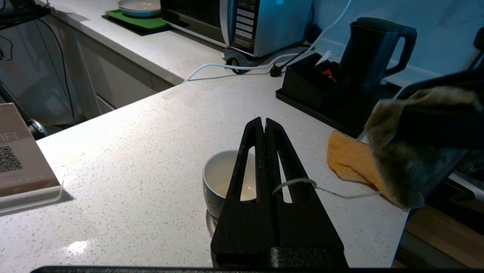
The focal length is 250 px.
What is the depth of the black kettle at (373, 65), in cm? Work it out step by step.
Actual size: about 20.0 cm
Edges: (366, 93), (386, 20)
Apparent size = sqrt((386 - 366)^2 + (93 - 20)^2) = 76 px
Depth = focal length * actual size / apparent size = 250 * 20.0 / 76 = 65.8 cm
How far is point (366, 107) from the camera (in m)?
0.66
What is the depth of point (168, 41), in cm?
92.7
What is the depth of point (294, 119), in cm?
60.4
